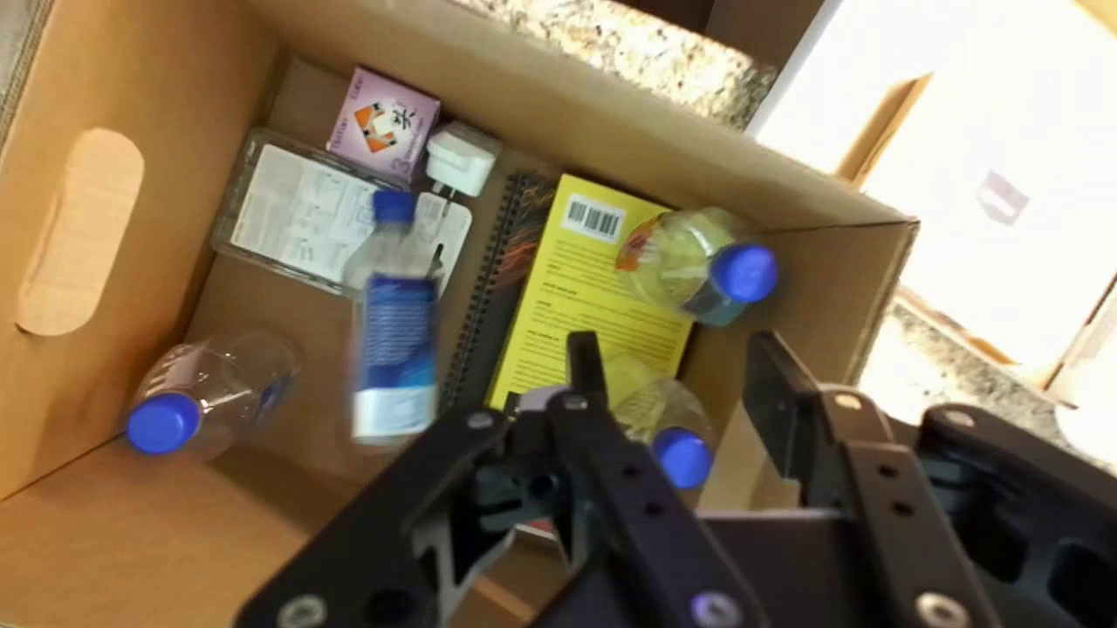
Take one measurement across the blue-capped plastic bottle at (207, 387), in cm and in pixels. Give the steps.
True size ≈ 6.9 cm
Endpoints: (175, 346), (243, 435)
Size in the image = √((243 − 175)² + (435 − 346)²) = 112 px
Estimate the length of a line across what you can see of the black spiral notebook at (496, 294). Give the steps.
True size ≈ 3.8 cm
Endpoints: (474, 287), (518, 301)
Size in the image = √((518 − 474)² + (301 − 287)²) = 46 px
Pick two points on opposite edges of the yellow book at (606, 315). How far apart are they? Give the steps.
True size ≈ 13.7 cm
Endpoints: (525, 288), (685, 342)
Size in the image = √((685 − 525)² + (342 − 288)²) = 169 px
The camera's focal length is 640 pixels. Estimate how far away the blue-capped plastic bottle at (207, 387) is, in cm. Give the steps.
Distance from the camera = focal length × true size ÷ size in the image = 640 × 6.9 ÷ 112 = 39.4 cm
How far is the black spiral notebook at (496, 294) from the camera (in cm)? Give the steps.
Distance from the camera = focal length × true size ÷ size in the image = 640 × 3.8 ÷ 46 = 52.9 cm
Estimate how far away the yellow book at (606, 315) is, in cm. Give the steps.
Distance from the camera = focal length × true size ÷ size in the image = 640 × 13.7 ÷ 169 = 51.9 cm
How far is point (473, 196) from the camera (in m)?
0.519
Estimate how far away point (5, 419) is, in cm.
31.8
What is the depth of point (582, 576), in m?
0.087
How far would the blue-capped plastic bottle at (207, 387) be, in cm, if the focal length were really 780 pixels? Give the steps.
Distance from the camera = focal length × true size ÷ size in the image = 780 × 6.9 ÷ 112 = 48.1 cm
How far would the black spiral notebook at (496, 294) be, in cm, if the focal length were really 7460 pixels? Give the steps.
Distance from the camera = focal length × true size ÷ size in the image = 7460 × 3.8 ÷ 46 = 616.3 cm
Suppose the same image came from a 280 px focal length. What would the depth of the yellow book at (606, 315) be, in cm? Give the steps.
Distance from the camera = focal length × true size ÷ size in the image = 280 × 13.7 ÷ 169 = 22.7 cm
